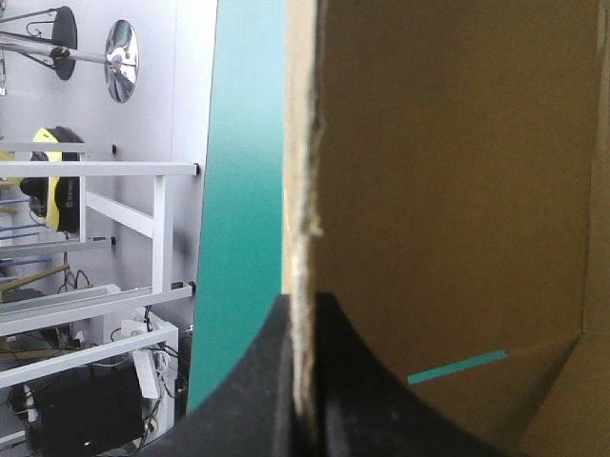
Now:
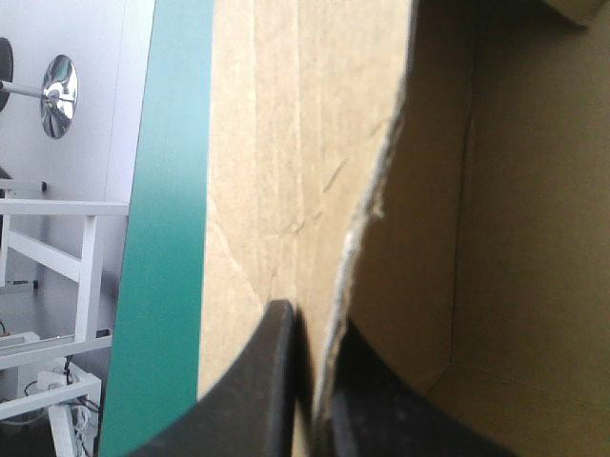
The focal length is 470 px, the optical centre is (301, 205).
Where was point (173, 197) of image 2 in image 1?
[256, 151]
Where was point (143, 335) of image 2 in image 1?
[232, 283]
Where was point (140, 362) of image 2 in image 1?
[231, 308]
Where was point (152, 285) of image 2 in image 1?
[239, 236]
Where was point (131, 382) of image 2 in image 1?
[222, 326]
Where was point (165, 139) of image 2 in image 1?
[245, 94]
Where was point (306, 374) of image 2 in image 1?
on the gripper
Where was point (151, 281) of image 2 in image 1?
[237, 232]
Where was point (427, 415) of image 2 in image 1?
on the gripper
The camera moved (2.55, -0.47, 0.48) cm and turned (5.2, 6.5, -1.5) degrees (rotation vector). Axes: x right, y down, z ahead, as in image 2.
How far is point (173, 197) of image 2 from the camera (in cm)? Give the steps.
In image 1: (256, 151)
Lens distortion: small
Corrected for the turn = (256, 151) rotated by (-5.2, -6.5, 1.5) degrees = (203, 191)
Disparity in x = 203 − 173 = 30 px
Pixels from centre = 203 − 301 = -98 px
Depth = (focal length × move right − pixels from centre × move ahead) / disparity = (470 × 2.55 − (-98) × 0.48) / 30 = (1198.5 − (-47.04)) / 30 = 1245.54 / 30 = 41.5 cm
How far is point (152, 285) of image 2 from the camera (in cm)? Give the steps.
In image 1: (239, 236)
Lens distortion: small
Corrected for the turn = (239, 236) rotated by (-5.2, -6.5, 1.5) degrees = (181, 278)
Disparity in x = 181 − 152 = 29 px
Pixels from centre = 181 − 301 = -120 px
Depth = (focal length × move right − pixels from centre × move ahead) / disparity = (470 × 2.55 − (-120) × 0.48) / 29 = (1198.5 − (-57.6)) / 29 = 1256.1 / 29 = 43.3 cm
